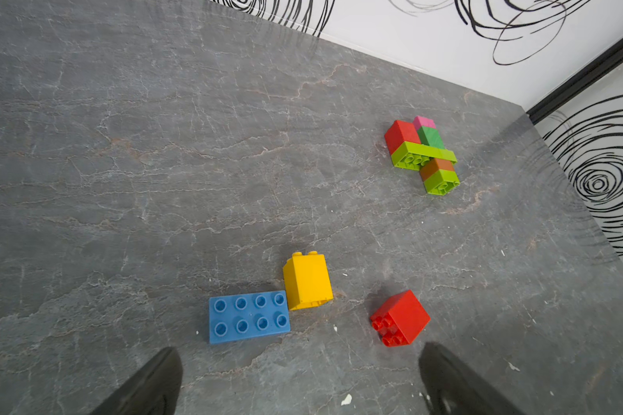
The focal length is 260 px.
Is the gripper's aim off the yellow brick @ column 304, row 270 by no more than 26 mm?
no
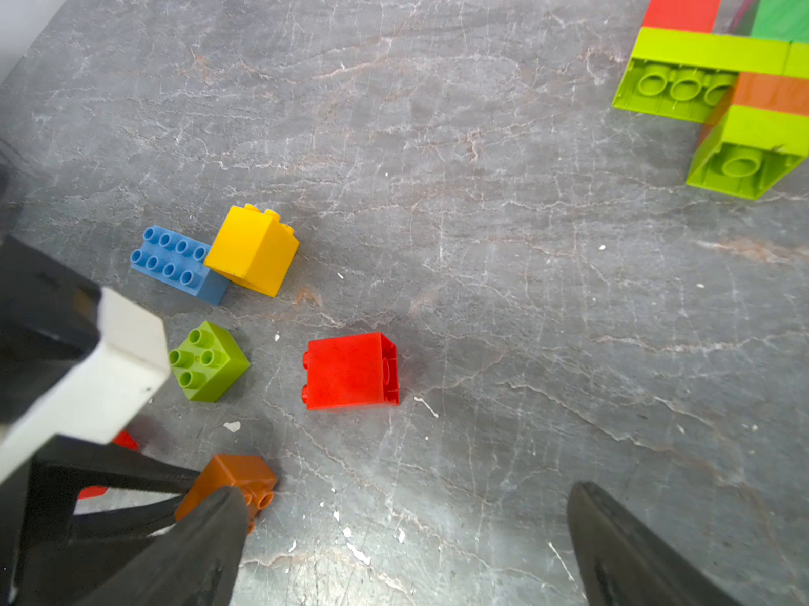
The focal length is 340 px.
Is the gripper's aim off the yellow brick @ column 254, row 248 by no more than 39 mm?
no
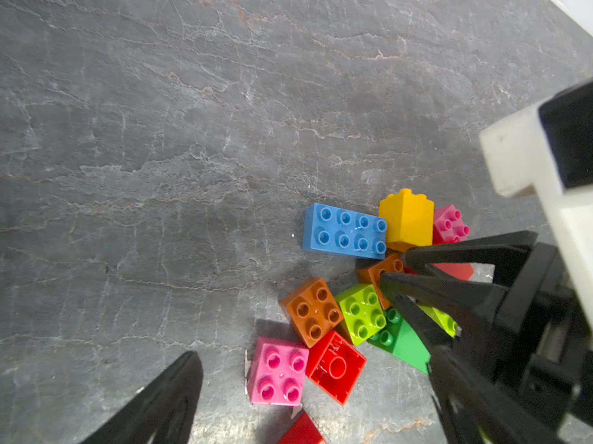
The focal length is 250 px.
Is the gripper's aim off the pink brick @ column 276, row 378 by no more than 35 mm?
no
